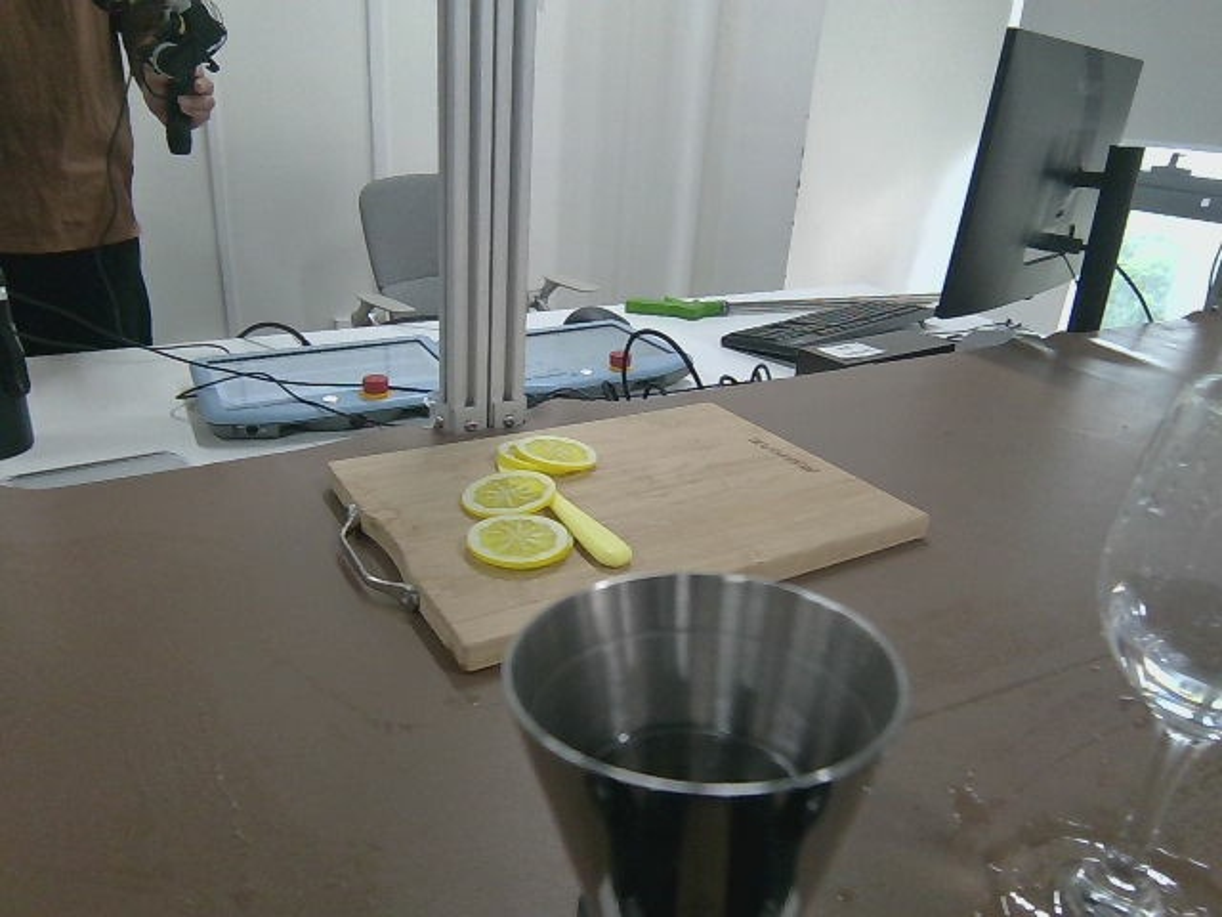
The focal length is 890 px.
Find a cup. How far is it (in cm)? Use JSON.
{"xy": [707, 717], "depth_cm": 21.5}
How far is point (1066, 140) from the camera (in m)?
1.13
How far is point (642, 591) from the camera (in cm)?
21.4
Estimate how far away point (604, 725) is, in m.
0.21
